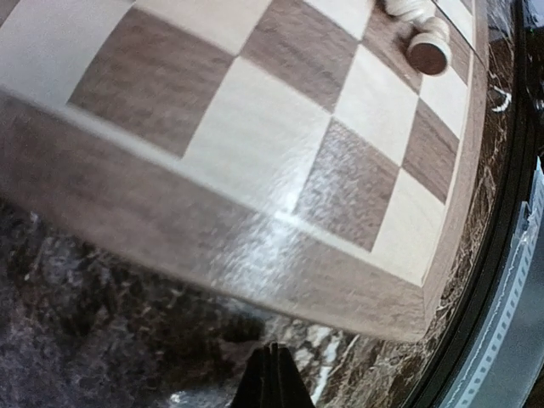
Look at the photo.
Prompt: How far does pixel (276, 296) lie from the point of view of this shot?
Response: 95 millimeters.

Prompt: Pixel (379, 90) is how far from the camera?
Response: 109 millimeters.

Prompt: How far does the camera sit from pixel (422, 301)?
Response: 127 millimeters.

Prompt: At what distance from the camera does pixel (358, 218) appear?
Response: 105 millimeters.

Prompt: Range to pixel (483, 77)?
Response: 152 millimeters.

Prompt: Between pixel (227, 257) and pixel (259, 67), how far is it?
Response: 62 millimeters.

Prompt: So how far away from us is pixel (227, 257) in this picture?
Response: 88 millimeters.

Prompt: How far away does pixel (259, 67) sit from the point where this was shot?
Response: 90 millimeters.

